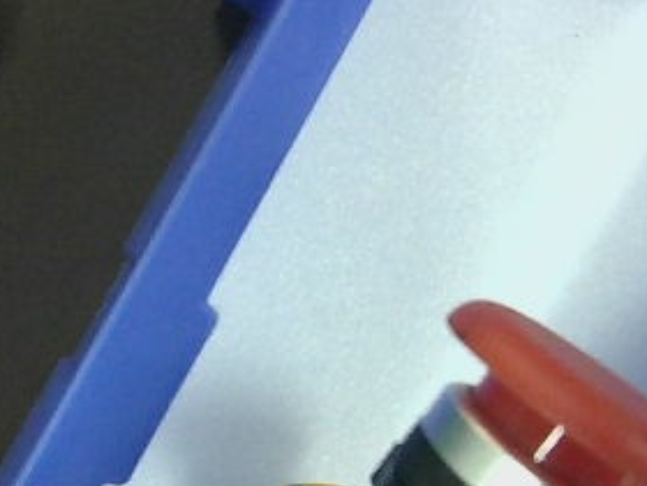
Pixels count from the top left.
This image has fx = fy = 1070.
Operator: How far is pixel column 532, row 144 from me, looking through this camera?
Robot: Looks like 29.3 cm.
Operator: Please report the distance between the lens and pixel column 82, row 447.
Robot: Close to 15.4 cm.
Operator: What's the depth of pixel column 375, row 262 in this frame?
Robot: That's 28.3 cm.
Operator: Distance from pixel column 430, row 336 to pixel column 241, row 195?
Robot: Somewhere around 13.9 cm.
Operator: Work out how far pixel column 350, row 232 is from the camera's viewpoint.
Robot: 28.1 cm.
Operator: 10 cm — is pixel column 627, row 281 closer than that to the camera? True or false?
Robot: false
